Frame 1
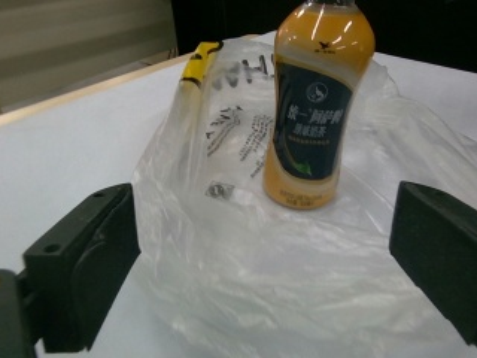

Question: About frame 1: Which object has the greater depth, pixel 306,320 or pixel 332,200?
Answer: pixel 332,200

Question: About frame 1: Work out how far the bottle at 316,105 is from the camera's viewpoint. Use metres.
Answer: 0.199

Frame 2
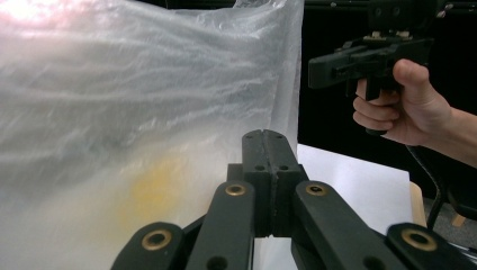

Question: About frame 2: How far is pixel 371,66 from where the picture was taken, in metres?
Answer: 0.226

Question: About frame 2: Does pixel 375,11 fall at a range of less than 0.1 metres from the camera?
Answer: No.

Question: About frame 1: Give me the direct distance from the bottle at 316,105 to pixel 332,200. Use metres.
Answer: 0.092

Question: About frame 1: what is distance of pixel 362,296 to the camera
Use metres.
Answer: 0.195

